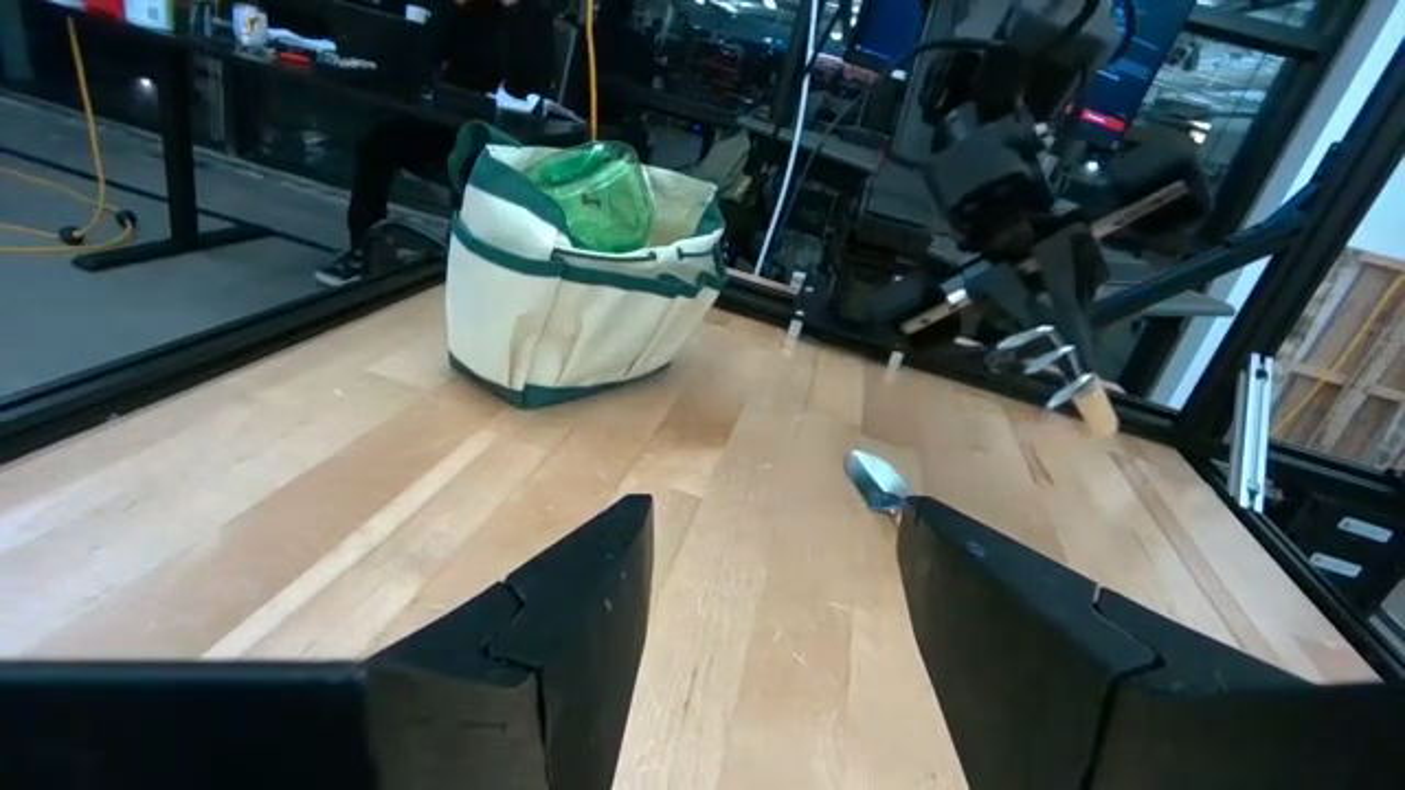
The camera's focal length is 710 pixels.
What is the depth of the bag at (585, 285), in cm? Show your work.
Actual size: about 17.7 cm
Endpoints: (452, 253), (703, 315)
Size in the image = sqrt((703 - 452)^2 + (315 - 253)^2) = 259 px
Depth = focal length * actual size / size in the image = 710 * 17.7 / 259 = 48.5 cm
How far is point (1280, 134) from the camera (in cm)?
316.4
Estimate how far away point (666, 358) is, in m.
0.545
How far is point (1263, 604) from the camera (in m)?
0.480
